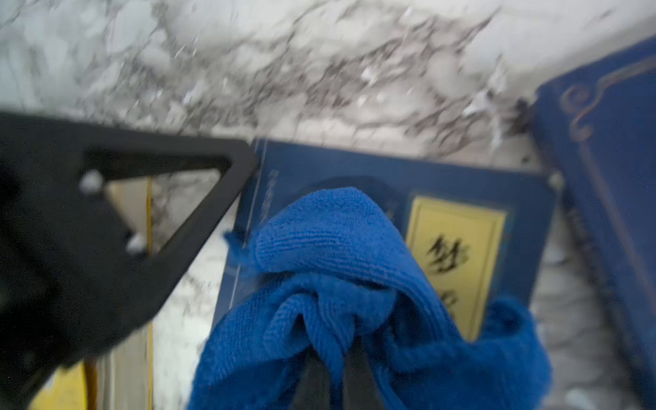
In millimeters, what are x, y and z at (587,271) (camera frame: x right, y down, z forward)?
(92, 22, 84)

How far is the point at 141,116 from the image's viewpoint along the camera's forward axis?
165 mm

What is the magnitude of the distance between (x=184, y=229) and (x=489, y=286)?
11.6cm

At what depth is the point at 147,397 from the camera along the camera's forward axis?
5.67 inches

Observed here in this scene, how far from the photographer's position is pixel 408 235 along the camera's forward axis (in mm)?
99

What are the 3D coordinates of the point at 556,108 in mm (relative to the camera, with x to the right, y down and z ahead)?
(79, -31, 82)

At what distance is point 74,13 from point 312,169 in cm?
25.0

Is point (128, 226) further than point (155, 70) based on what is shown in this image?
No

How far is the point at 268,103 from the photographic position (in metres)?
0.13

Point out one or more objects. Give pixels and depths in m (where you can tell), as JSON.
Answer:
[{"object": "slippy book", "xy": [391, 169], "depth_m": 0.106}, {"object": "soft cloth", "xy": [337, 251]}]

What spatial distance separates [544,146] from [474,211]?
3.3 centimetres

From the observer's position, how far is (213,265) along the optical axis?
0.14 m

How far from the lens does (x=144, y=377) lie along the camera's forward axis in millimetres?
144

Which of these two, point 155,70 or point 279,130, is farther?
point 155,70

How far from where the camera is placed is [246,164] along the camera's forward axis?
0.375ft

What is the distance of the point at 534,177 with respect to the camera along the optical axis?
0.09 m

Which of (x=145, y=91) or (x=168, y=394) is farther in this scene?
(x=145, y=91)

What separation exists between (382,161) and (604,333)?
96 millimetres
